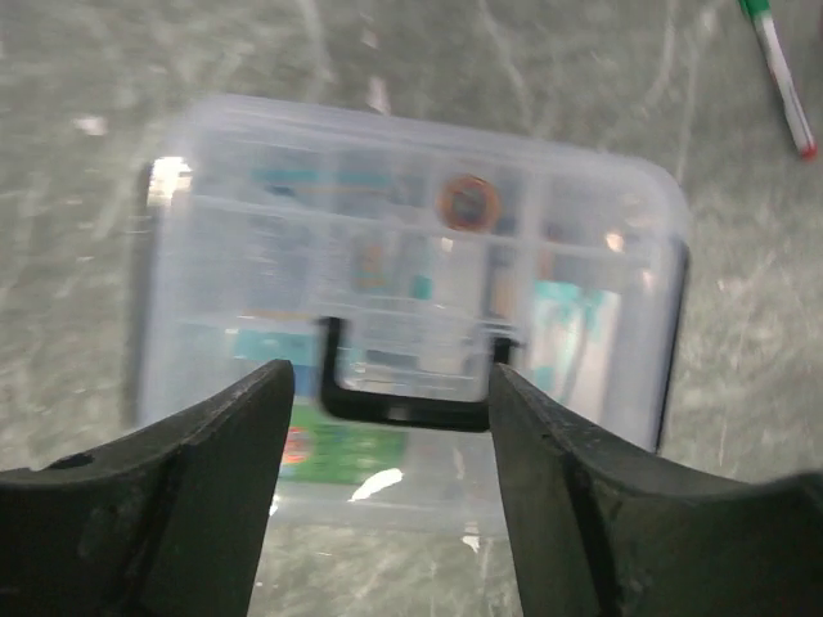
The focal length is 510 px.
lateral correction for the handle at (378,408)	Left
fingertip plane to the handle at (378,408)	20 mm
